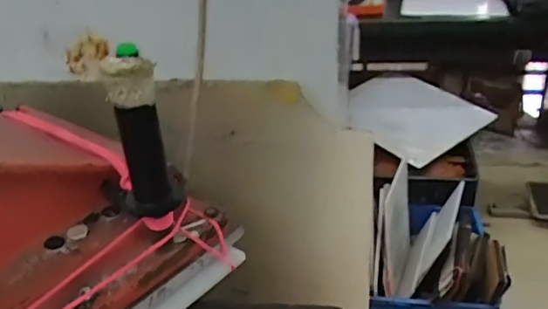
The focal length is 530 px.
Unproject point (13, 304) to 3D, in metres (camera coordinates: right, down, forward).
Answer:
(-0.199, 0.114, 0.407)

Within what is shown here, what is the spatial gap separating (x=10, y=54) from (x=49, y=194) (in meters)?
0.359

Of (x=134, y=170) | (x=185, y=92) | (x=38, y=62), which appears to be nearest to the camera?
(x=134, y=170)

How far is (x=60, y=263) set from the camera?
1.464 ft

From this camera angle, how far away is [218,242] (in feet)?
1.657

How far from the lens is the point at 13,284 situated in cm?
43.0

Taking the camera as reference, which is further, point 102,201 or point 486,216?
point 486,216

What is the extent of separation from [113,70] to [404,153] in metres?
2.165

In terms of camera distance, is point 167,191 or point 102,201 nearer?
point 167,191

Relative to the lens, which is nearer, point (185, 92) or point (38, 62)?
point (185, 92)

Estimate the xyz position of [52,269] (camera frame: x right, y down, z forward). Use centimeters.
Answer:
(-18.4, 9.5, 44.1)

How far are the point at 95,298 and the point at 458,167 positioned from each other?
241.2 centimetres

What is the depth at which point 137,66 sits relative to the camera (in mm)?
387

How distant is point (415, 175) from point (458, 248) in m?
0.454

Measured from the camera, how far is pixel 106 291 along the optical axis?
1.448ft

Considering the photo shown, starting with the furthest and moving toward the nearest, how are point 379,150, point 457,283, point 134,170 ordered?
point 379,150 > point 457,283 > point 134,170

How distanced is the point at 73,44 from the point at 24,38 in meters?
0.070

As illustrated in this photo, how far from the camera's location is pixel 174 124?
69.8 centimetres

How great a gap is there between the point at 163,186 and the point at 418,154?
217.0 centimetres

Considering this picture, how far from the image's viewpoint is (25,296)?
415mm

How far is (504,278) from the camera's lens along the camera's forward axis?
1.674 meters

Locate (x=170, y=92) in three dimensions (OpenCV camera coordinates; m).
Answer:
(-0.128, -0.076, 0.660)

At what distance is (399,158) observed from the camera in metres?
2.392
